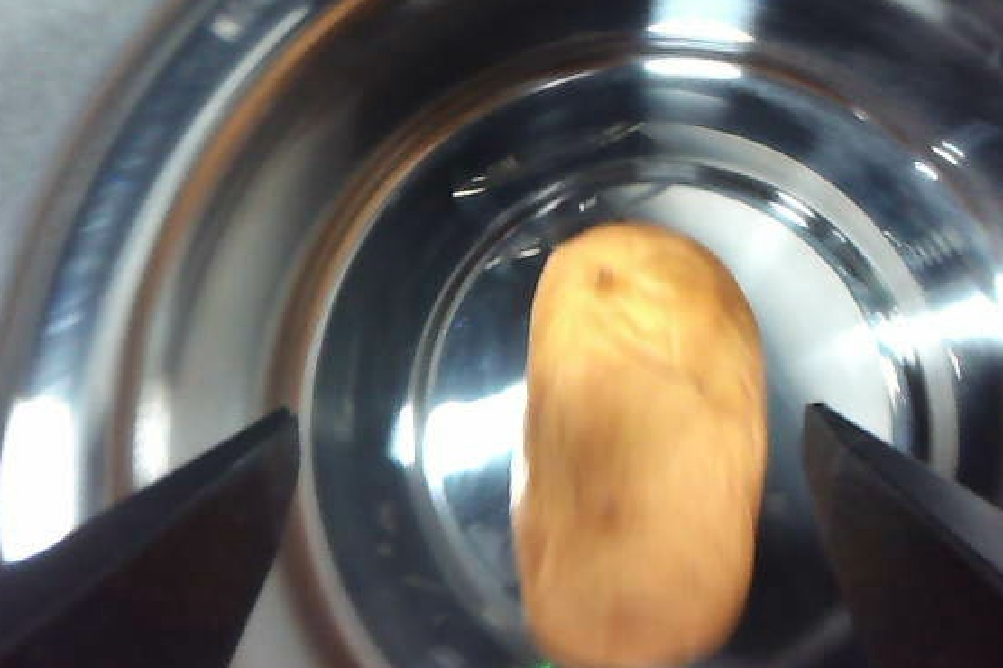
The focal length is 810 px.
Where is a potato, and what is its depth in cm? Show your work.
Position in the image: (646, 439)
Edges: (525, 438), (764, 461)
Apparent size = √((764 - 525)² + (461 - 438)²) = 240 px
Physical size ≈ 4.7 cm
Distance from the camera = focal length · physical size / apparent size = 810 · 4.7 / 240 = 15.9 cm
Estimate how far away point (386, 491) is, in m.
0.201
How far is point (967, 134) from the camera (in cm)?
17.0
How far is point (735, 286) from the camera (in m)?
0.175
